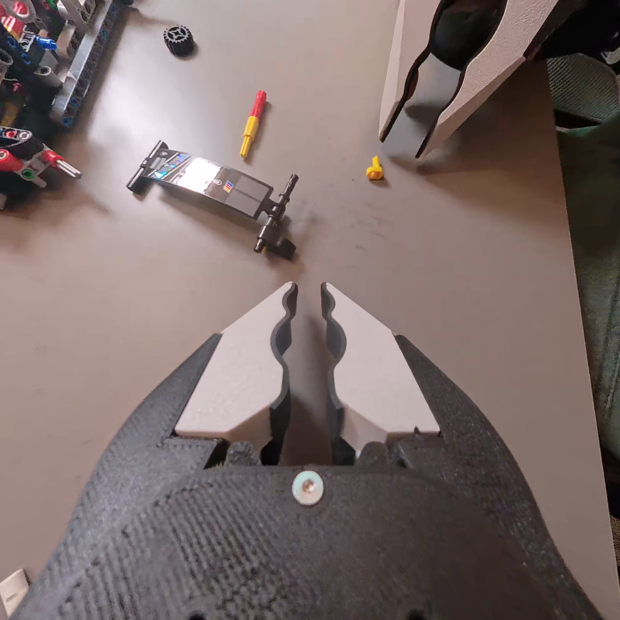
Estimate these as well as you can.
Looking at this photo, what's the depth of point x=511, y=242 in inches? 7 inches.
How far off is point x=14, y=197 from point x=511, y=242 in inches? 13 inches.
Estimate the distance from the camera to point x=619, y=413. Report lengths in inches. 6 inches.
Between point x=14, y=197 and point x=91, y=525, which is at greater depth? Point x=14, y=197.
How far away does point x=496, y=300 sit from the point where this was shot in inches? 7 inches.
What is the distance between the camera and point x=330, y=33 in inches? 9 inches.
Distance between point x=330, y=33 and point x=619, y=413 please
Report lengths in inches. 13 inches.
